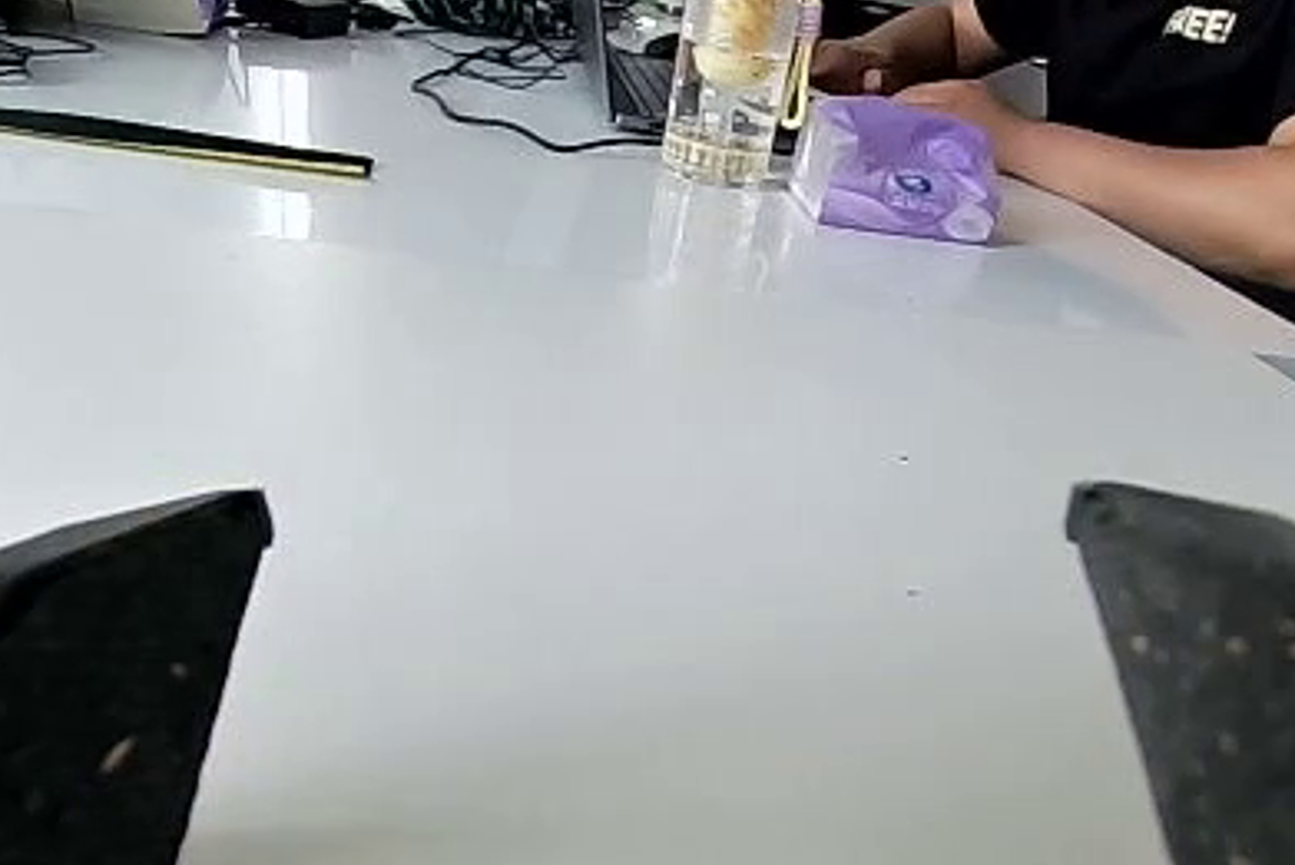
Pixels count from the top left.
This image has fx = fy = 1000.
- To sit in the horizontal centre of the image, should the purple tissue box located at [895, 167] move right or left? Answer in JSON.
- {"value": "left"}
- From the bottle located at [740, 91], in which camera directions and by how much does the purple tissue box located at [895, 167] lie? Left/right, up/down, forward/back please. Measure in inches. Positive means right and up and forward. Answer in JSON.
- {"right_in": 3.8, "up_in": -2.1, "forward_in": -0.7}
